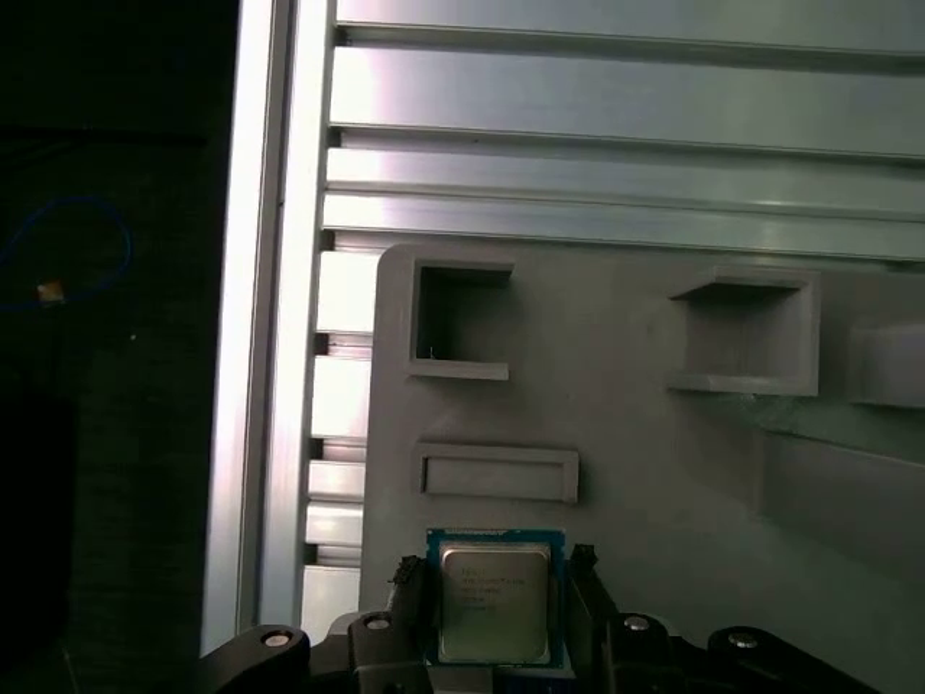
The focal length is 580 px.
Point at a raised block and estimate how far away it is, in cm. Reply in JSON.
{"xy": [499, 473], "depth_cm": 20.2}
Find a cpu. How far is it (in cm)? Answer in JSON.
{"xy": [493, 603], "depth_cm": 14.0}
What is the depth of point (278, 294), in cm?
22.0
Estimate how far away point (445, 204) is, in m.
0.220
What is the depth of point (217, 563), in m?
0.218
